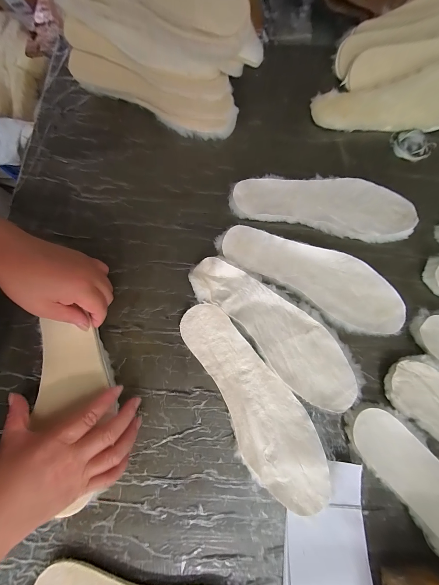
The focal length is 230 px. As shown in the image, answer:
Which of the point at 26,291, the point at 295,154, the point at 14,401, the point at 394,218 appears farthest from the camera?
the point at 295,154

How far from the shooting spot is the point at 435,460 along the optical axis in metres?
0.28

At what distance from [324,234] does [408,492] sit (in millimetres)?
346

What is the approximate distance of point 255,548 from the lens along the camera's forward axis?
0.916 ft

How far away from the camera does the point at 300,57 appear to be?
0.44 meters

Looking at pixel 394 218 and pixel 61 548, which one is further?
pixel 394 218

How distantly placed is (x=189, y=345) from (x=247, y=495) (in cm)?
19.8

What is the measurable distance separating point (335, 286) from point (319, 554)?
1.072ft

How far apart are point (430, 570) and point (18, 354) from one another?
0.56 metres

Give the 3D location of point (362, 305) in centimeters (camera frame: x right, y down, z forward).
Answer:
(20.1, 1.8, 32.7)

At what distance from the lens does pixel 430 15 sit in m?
0.38

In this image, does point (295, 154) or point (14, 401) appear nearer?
point (14, 401)

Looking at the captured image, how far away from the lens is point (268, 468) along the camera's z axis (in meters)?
0.28

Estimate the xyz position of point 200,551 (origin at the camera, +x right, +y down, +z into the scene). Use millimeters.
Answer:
(-23, 307, 276)

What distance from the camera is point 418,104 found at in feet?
1.26

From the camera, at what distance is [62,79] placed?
415mm

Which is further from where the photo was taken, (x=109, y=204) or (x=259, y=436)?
(x=109, y=204)

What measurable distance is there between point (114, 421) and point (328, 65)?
25.87 inches

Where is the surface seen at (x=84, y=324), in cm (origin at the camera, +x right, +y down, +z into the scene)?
(-16.5, 3.9, 28.5)

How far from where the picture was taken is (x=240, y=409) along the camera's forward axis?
30.0cm

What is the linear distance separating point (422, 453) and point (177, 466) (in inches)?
11.89

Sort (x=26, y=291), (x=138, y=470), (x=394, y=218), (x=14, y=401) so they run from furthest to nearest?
1. (x=394, y=218)
2. (x=138, y=470)
3. (x=14, y=401)
4. (x=26, y=291)

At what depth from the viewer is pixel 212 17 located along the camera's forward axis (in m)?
0.29
